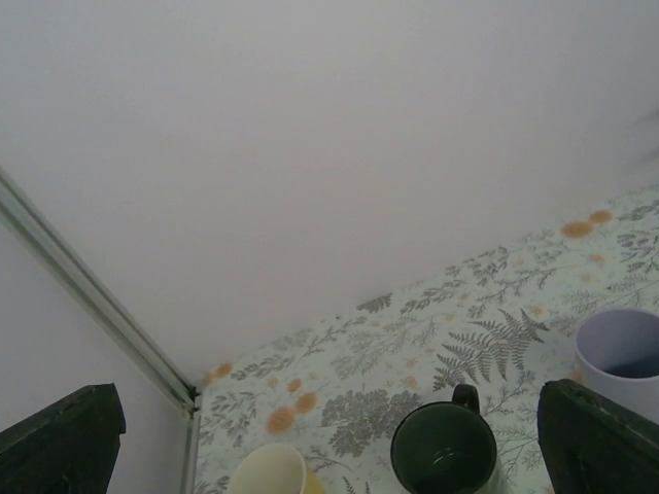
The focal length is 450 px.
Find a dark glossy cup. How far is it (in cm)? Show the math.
Pixel: (445, 452)
Edge pixels: (390, 455), (493, 435)
Size in pixels = sqrt((493 - 390)^2 + (455 - 435)^2) = 105 px
Actual size ≈ 9.0 cm
Distance = focal length * actual size / size in pixels = 450 * 9.0 / 105 = 38.6 cm
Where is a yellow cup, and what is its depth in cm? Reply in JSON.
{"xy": [272, 472], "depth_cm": 42.3}
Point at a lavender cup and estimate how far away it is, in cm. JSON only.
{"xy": [629, 345], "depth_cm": 39.8}
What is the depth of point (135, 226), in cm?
57.6
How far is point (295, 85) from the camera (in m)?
0.512
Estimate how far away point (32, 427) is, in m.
0.071
